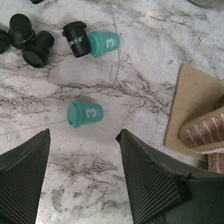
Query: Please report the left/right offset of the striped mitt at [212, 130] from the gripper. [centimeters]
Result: 19.3 centimeters right
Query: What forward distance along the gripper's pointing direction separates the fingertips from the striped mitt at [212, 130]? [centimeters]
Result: 7.2 centimeters
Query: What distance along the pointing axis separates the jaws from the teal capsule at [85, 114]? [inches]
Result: 2.7 inches
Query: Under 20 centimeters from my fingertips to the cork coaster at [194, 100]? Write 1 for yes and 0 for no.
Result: 0
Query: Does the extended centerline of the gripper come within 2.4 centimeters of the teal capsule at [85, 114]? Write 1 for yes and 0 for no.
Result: 0
